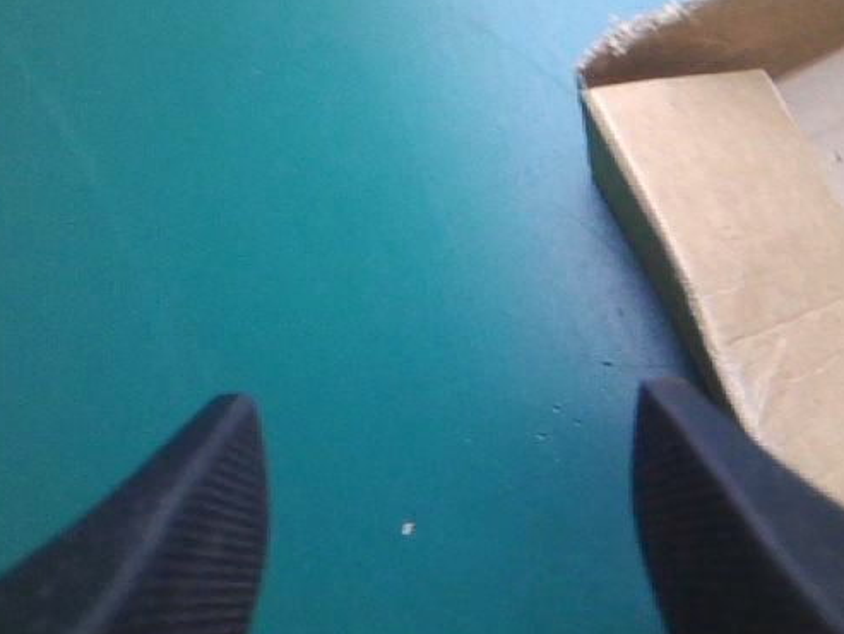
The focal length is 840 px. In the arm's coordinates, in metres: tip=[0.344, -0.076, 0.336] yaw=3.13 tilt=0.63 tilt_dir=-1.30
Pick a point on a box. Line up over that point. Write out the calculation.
Box: at (769, 287)
Spot straight below the gripper: (565, 435)
Gap right in the picture ≈ 0.075 m
Gap up in the picture ≈ 0.046 m
Picture right, in the arm's axes = (cos(yaw), sin(yaw)) = (cos(3.13), sin(3.13)) = (-1.000, 0.012)
Picture up, in the arm's axes = (-sin(yaw), cos(yaw)) = (-0.012, -1.000)
Move = gap right × picture right + gap up × picture up = 0.075 × (-1.000, 0.012) + 0.046 × (-0.012, -1.000) = (-0.076, -0.045) m
Goal = tip + move = (0.344, -0.076) + (-0.076, -0.045) = (0.268, -0.121) m
Length of the move = √((-0.076)² + (-0.045)²) = 0.088 m
Already lined up (within 0.02 m)? 0.088 ≥ 0.02, so no
